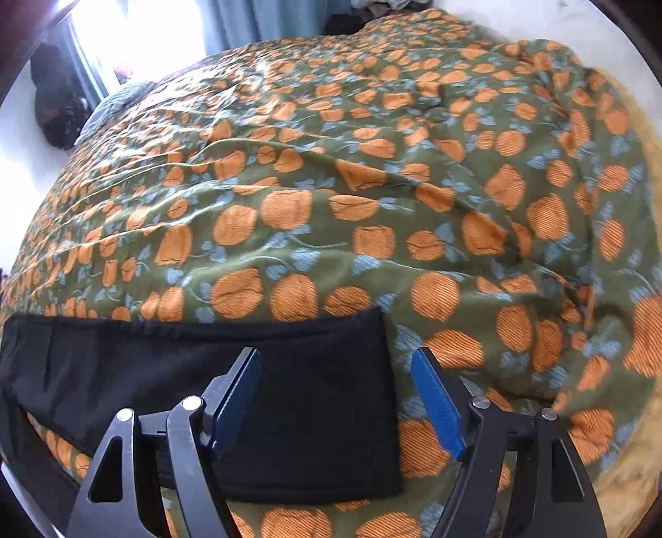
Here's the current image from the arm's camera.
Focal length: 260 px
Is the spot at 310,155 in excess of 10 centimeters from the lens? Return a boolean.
True
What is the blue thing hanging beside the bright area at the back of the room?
Curtain
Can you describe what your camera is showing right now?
My two grippers are over a bed with a patterned green and orange cover, with a folded piece of black cloth lying on it and a curtained bright window at the back.
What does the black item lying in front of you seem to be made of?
It seems to be made of fabric.
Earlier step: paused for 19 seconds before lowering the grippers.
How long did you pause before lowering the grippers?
19 seconds
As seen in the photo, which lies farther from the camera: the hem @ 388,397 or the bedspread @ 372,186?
The more distant is the bedspread.
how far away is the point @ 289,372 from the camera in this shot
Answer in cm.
I'd estimate 16.9 centimeters.
